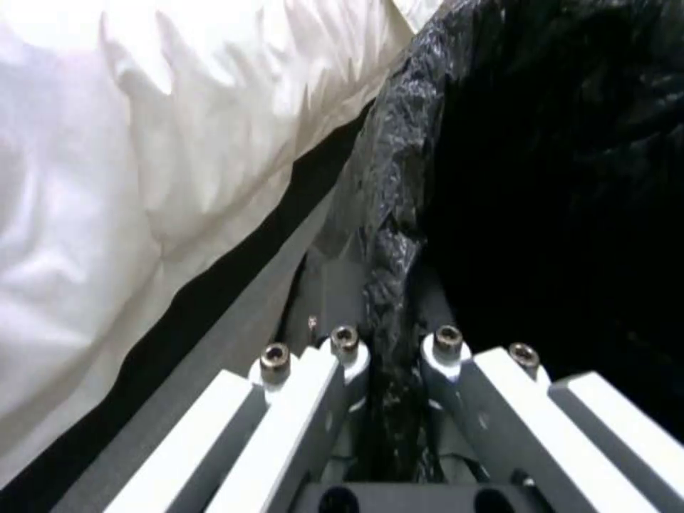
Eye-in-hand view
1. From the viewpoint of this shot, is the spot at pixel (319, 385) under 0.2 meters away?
Yep.
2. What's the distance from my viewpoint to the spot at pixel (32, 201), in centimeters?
Looks like 22.6 centimeters.
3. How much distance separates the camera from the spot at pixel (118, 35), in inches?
Its depth is about 10.2 inches.
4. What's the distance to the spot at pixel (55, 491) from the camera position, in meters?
0.317 meters from the camera.
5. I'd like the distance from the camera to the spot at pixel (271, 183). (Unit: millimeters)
Around 457 millimeters.
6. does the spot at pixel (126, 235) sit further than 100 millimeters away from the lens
Yep.
